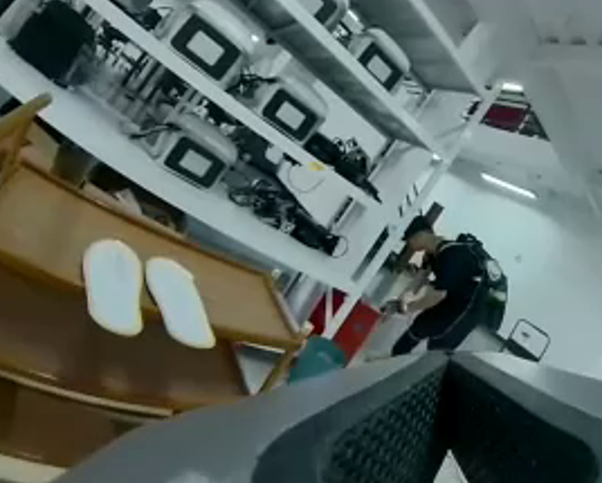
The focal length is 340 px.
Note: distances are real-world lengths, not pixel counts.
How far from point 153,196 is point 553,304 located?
4.793 metres

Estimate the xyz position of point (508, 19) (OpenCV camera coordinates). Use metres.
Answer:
(1.401, -1.651, 1.839)

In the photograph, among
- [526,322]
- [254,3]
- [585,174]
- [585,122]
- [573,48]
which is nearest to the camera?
[254,3]

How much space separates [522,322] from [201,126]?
13.479 ft

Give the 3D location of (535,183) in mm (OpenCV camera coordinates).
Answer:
(3686, -887, 4510)

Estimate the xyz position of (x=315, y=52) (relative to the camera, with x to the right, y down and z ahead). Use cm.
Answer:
(2.0, -87.7, 150.0)

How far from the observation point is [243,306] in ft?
2.664

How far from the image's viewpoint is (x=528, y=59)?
6.648ft

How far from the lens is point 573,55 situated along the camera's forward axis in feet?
5.526

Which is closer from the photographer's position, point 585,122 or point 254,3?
point 254,3

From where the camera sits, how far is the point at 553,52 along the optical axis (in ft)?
6.070

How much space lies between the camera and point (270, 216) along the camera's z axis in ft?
5.826

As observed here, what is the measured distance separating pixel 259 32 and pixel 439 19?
1.365 m

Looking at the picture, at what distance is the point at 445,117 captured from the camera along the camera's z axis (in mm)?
2012

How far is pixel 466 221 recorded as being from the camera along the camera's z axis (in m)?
5.360

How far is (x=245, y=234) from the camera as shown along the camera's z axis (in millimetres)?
1529

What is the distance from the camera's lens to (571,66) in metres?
1.716

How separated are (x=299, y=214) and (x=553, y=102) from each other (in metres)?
2.506

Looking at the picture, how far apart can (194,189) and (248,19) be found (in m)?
0.908

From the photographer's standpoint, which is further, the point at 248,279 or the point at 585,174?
the point at 585,174

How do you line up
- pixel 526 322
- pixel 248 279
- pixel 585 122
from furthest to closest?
1. pixel 526 322
2. pixel 585 122
3. pixel 248 279

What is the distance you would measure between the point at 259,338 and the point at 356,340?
1305mm

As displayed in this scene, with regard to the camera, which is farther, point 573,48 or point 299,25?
point 573,48
